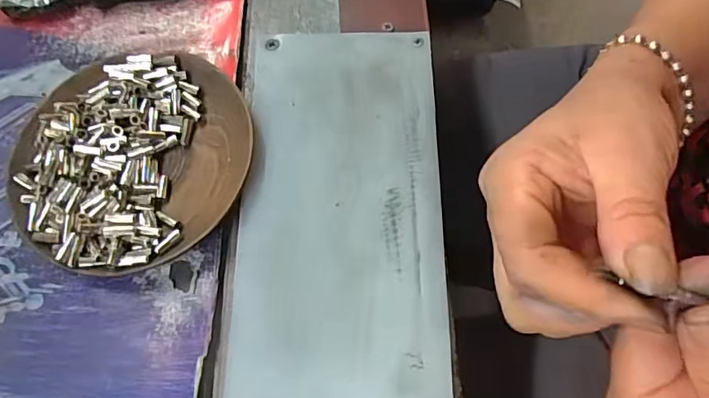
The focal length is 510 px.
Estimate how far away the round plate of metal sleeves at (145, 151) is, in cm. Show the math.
Edges: (9, 162), (252, 160)
Physical span ≈ 12.0 cm
Apparent span = √((252 - 9)² + (162 - 160)²) = 243 px
Depth = focal length × physical span / apparent span = 510 × 12.0 / 243 = 25.2 cm
